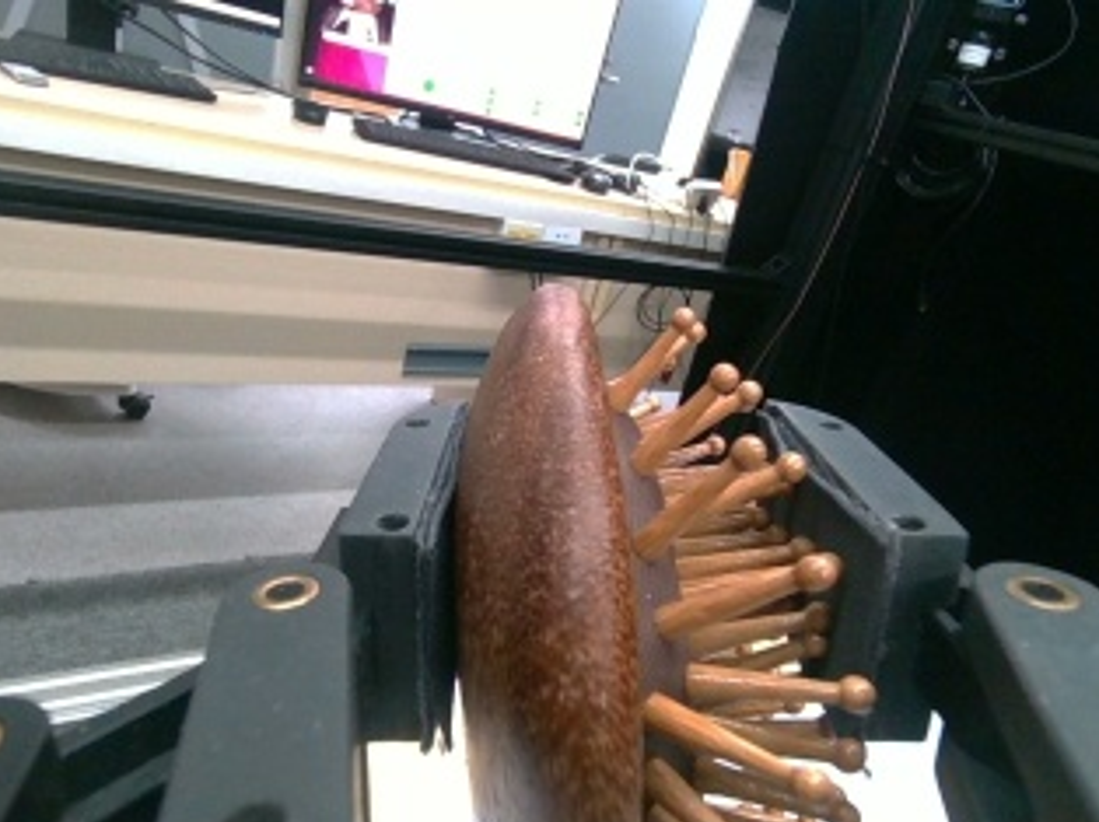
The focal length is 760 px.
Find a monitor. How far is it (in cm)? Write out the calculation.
Position in the image: (484, 61)
Opposite edges: (302, 73), (600, 73)
Size in the image = 600 − 302 = 298 px
Physical size ≈ 60.4 cm
Distance = focal length × physical size ÷ size in the image = 760 × 60.4 ÷ 298 = 154.0 cm
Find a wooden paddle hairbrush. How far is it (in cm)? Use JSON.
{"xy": [586, 673], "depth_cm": 6.7}
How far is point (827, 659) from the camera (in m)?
0.087
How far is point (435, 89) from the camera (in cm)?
150.7
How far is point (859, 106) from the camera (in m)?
1.200
